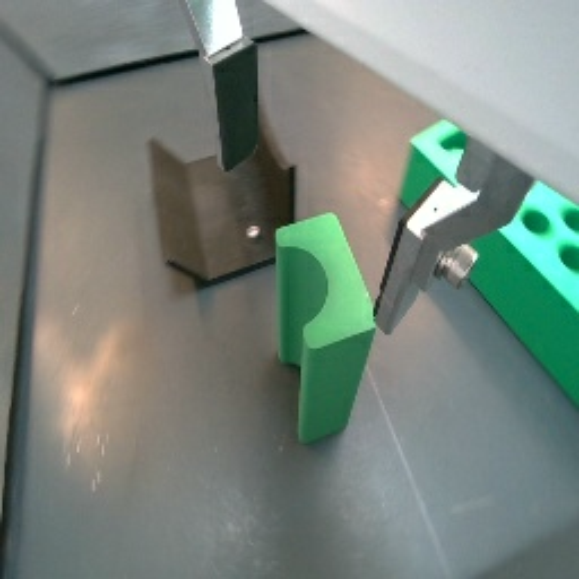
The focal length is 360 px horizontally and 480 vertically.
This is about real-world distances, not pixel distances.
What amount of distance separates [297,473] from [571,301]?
0.20 meters

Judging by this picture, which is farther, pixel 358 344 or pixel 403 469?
pixel 403 469

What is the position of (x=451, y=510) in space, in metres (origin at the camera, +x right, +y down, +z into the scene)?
(0.106, 0.103, 0.221)

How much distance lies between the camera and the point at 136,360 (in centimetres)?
27.0

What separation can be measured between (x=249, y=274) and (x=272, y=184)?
0.06 m

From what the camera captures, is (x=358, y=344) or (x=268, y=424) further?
(x=268, y=424)

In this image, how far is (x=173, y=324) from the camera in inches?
11.18

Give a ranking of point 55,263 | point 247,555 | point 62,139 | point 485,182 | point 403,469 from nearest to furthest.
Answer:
1. point 485,182
2. point 247,555
3. point 403,469
4. point 55,263
5. point 62,139

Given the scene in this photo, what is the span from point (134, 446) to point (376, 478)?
0.16 meters

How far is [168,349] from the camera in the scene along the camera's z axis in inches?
10.80

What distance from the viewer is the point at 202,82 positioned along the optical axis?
441 mm

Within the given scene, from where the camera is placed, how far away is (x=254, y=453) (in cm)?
23.8

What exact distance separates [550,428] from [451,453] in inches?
2.90

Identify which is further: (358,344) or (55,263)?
(55,263)

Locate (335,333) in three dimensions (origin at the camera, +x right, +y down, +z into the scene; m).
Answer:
(0.024, 0.014, 0.163)

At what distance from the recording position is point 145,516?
0.726 feet

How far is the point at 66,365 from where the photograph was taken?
10.56 inches

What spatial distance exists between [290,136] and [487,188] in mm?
324

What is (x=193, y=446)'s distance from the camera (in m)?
0.24

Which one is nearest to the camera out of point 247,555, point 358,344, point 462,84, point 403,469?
point 462,84

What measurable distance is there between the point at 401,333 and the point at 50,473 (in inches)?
10.25

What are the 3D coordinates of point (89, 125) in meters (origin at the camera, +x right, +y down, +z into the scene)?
(-0.222, -0.144, 0.404)

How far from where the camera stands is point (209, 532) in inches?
8.55
